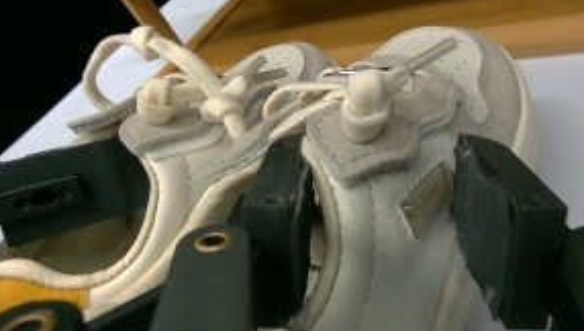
Looking at this photo, is the point at (139, 160) farther from the camera than the point at (313, 131)? Yes or no? -> Yes.
Between the point at (519, 231) and the point at (427, 215), how far is it? -> Just about 25 millimeters.
the point at (427, 215) or the point at (256, 78) nearer to camera -> the point at (427, 215)
